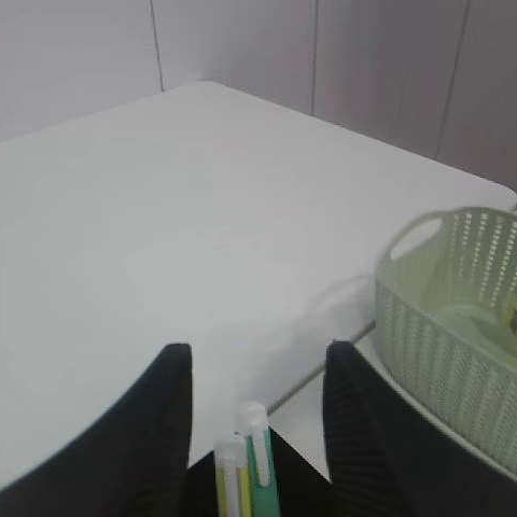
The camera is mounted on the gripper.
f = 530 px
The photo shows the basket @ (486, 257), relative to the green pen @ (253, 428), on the right.
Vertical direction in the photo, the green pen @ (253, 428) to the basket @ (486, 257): up.
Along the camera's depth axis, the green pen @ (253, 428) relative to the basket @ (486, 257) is closer.
